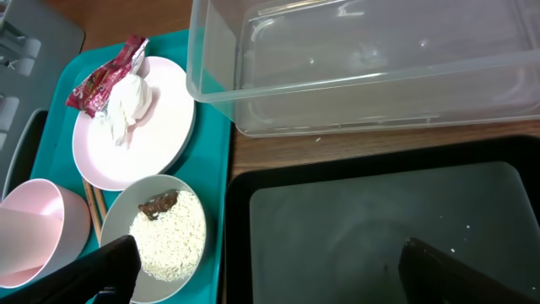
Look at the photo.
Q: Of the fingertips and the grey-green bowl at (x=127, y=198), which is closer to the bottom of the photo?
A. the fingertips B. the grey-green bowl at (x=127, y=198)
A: A. the fingertips
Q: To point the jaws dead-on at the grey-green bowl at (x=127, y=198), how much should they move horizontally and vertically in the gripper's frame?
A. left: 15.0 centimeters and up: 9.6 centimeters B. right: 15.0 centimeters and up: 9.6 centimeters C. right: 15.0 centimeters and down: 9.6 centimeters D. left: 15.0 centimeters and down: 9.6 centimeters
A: D. left: 15.0 centimeters and down: 9.6 centimeters
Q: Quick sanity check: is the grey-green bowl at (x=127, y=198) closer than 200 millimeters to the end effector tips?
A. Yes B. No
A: B. No
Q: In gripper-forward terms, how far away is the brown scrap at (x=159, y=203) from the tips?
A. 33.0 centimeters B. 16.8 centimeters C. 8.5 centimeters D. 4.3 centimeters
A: B. 16.8 centimeters
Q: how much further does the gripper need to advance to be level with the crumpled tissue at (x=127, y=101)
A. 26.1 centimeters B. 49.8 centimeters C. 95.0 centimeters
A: A. 26.1 centimeters
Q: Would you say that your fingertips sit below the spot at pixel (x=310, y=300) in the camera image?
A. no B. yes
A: A. no
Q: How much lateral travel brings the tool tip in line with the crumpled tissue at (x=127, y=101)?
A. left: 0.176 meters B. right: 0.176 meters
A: A. left: 0.176 meters
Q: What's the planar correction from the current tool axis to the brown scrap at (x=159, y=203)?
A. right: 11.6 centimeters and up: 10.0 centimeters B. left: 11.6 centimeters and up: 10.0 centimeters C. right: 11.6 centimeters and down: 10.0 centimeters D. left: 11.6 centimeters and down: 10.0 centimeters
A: D. left: 11.6 centimeters and down: 10.0 centimeters
